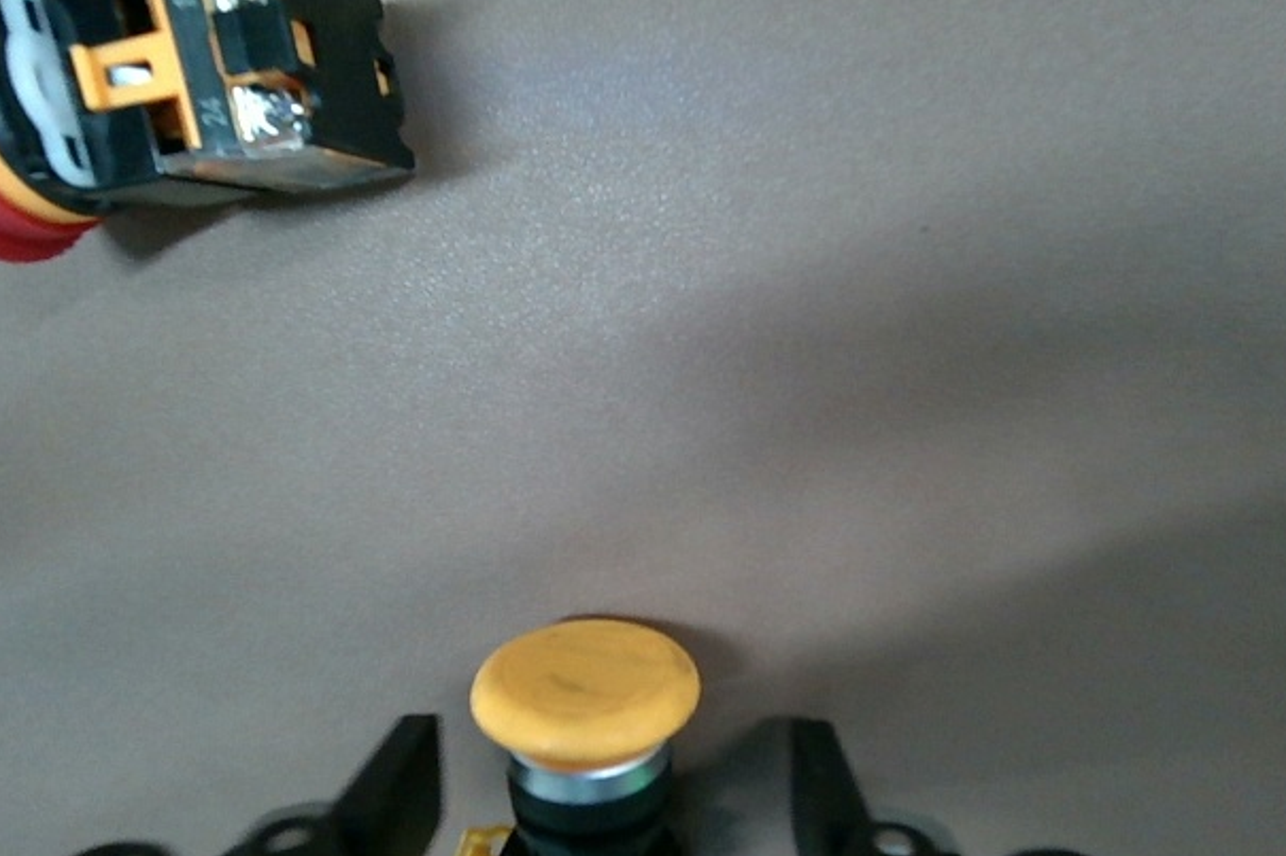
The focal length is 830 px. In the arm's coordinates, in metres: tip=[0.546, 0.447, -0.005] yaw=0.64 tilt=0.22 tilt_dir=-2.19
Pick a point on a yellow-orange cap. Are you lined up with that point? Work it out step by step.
Yellow-orange cap: at (583, 693)
Where the gripper would land: (622, 757)
Gap right in the image: about -0.001 m
Gap up in the image: about 0.024 m
Image right, in the arm's axes = (cos(yaw), sin(yaw)) = (cos(0.64), sin(0.64)) = (0.802, 0.597)
Image up, in the arm's axes = (-sin(yaw), cos(yaw)) = (-0.597, 0.802)
Move = gap right * image right + gap up * image up = -0.001 * (0.802, 0.597) + 0.024 * (-0.597, 0.802) = (-0.015, 0.019) m
Goal = tip + move = (0.546, 0.447) + (-0.015, 0.019) = (0.531, 0.466) m
Distance to move = sqrt((-0.015)^2 + 0.019^2) = 0.024 m
Lined up (within 0.02 m)? 0.024 >= 0.02, so no
